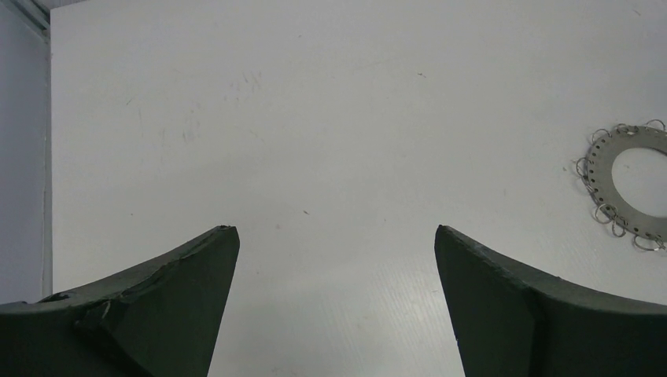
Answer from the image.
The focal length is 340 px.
is the grey disc at (646, 225) more right than the gripper fingers
1: Yes
2: No
1

Along the tool's pointing axis, how far past the tip is the grey disc at (646, 225)?
1: 11.7cm
2: 21.1cm
1

